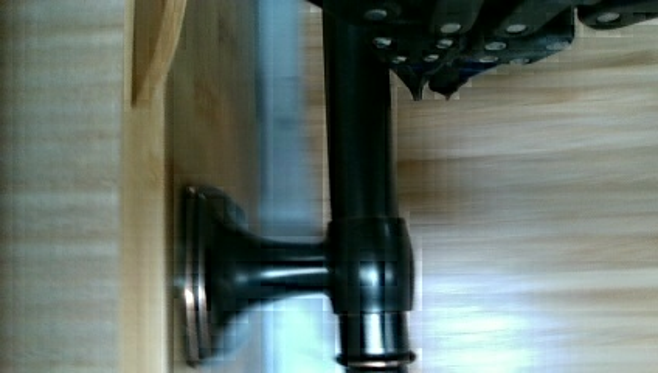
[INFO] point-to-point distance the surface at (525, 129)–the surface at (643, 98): 0.05m.
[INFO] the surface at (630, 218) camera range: 0.20m.
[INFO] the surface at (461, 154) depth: 0.21m.
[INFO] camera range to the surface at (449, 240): 0.21m.
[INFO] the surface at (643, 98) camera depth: 0.21m.
